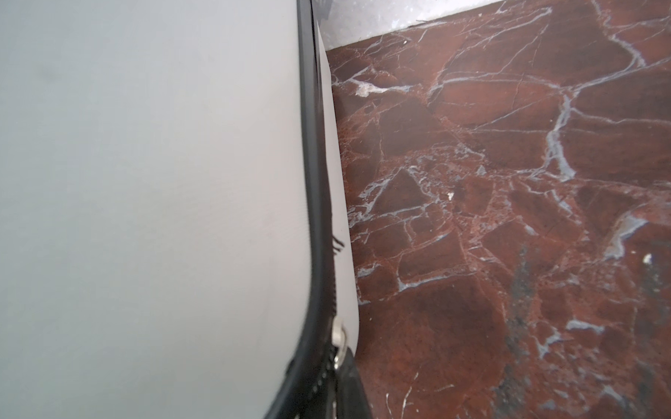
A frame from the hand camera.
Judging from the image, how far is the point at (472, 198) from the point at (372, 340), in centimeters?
11.8

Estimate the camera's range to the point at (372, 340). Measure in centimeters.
16.4

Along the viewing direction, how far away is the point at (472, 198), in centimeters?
18.7

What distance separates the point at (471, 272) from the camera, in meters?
0.163

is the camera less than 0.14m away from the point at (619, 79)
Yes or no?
no

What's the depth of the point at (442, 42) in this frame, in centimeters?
28.7

